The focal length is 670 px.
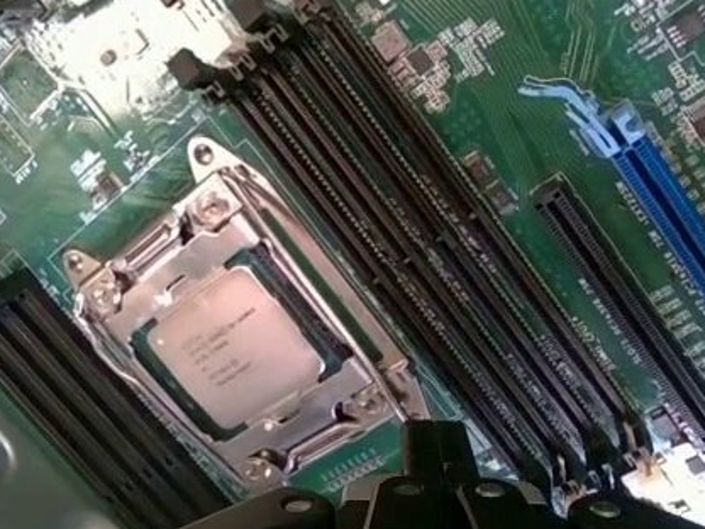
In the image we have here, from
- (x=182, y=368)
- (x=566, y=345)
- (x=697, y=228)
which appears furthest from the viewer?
(x=182, y=368)

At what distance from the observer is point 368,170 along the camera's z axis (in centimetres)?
17.0

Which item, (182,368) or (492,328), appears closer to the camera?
(492,328)

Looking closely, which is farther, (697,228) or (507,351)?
(507,351)

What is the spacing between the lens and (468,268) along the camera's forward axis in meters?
0.169

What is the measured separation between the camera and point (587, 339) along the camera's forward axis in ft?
0.567

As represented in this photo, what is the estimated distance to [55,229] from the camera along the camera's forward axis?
0.202 meters

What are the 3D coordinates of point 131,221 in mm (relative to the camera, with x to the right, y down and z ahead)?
(-63, -12, 194)

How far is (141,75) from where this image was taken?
17.8 centimetres

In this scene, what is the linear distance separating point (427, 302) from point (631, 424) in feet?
0.205

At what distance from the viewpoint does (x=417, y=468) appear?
4.99 inches

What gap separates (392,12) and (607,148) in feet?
0.195

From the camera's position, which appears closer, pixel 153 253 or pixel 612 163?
pixel 612 163

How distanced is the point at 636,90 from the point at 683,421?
0.088m

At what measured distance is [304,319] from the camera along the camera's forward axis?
18.5 centimetres

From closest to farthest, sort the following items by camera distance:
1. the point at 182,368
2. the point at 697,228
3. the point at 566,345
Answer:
1. the point at 697,228
2. the point at 566,345
3. the point at 182,368

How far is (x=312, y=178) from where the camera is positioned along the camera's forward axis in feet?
0.561

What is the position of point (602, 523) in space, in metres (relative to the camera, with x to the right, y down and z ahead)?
(0.038, 0.039, 0.098)

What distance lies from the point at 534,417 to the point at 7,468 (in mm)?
171

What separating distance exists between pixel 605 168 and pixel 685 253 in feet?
0.089

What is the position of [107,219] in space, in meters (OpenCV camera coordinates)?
(-0.071, -0.013, 0.196)

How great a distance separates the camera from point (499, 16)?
0.497 feet

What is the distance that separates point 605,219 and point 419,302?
0.052 meters
